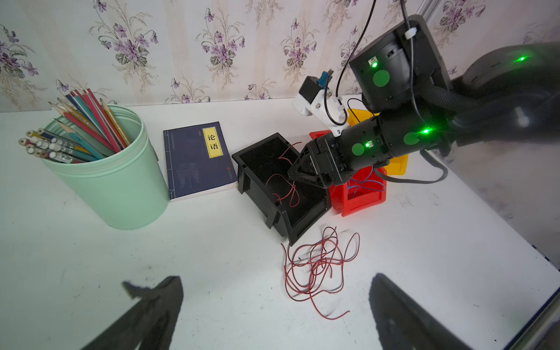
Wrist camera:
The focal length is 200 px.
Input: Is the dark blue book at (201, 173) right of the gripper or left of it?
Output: Left
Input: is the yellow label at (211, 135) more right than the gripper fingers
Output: No
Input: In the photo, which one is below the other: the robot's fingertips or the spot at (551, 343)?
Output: The spot at (551, 343)
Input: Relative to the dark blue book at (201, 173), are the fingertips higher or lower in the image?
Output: Lower
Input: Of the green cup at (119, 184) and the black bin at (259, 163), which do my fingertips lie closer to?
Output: The green cup
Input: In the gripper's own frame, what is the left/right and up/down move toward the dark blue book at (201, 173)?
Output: Left: 15.6 centimeters and down: 9.7 centimeters
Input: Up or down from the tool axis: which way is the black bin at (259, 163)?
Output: Down
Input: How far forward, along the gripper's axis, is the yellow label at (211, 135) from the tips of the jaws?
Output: ~39.9 centimeters
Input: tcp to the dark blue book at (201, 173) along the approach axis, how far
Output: ~30.1 centimeters
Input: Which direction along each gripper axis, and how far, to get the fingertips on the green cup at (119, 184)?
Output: Left: 20.0 centimeters, down: 3.7 centimeters and forward: 15.5 centimeters
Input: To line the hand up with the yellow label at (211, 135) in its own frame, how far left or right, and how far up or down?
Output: Left: 15.8 centimeters and down: 5.1 centimeters
